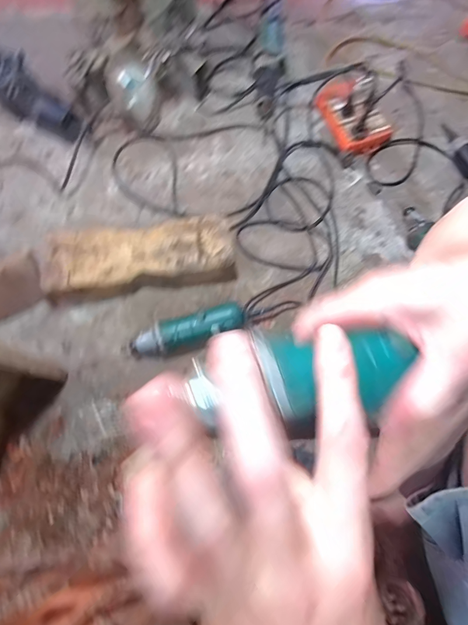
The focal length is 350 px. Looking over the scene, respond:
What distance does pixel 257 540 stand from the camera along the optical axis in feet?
0.396

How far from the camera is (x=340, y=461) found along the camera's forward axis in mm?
139

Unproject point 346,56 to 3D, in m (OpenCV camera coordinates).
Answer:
(0.274, -0.624, 0.857)

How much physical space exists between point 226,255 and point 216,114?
0.424 m

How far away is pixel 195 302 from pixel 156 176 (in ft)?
0.984

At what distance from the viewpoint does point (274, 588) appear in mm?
123

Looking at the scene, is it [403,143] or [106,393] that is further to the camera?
[403,143]

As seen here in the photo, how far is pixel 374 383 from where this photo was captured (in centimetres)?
19.5

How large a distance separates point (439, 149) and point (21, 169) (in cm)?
91.1

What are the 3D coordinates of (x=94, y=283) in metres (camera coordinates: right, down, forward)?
(-0.236, -0.049, 0.596)

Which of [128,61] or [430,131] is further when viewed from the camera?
[430,131]

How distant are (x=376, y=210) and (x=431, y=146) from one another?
0.711 ft

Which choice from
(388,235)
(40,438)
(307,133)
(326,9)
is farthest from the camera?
(326,9)

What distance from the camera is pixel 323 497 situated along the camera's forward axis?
132 millimetres

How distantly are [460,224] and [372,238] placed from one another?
17.23 inches

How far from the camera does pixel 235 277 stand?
0.670 meters

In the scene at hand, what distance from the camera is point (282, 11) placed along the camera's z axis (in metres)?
0.848

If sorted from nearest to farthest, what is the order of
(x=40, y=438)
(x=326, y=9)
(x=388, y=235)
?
(x=40, y=438)
(x=388, y=235)
(x=326, y=9)

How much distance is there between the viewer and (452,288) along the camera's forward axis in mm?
194

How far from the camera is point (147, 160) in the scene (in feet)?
2.522

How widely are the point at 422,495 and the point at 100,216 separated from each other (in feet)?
2.364

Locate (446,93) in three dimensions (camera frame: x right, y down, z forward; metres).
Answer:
(0.507, -0.523, 0.838)
